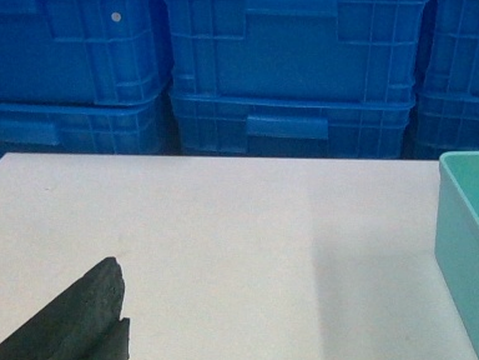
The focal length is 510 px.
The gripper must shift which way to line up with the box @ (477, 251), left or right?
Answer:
right
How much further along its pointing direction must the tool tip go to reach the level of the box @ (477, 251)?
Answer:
19.6 cm
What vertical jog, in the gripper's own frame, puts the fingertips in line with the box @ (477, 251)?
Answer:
17.4 cm down
